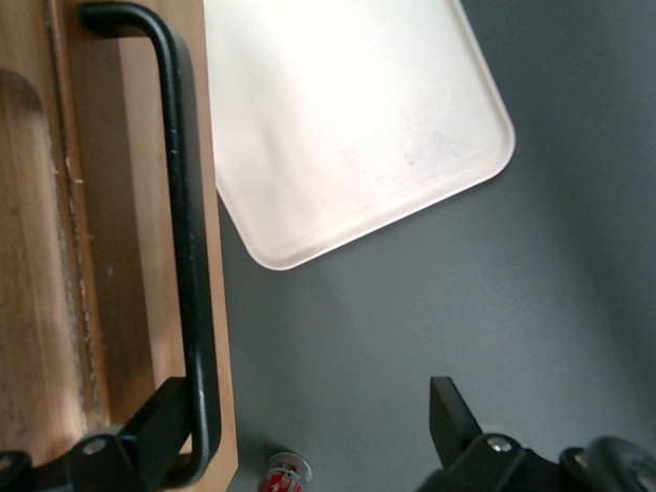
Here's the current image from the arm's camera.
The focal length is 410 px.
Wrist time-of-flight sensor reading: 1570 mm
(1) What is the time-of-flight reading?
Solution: 1570 mm
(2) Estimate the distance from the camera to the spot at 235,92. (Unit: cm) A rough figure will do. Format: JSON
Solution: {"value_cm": 39}
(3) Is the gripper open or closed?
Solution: The gripper is open.
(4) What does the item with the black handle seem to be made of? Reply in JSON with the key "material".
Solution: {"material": "wood"}
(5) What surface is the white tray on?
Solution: A plain grey surface
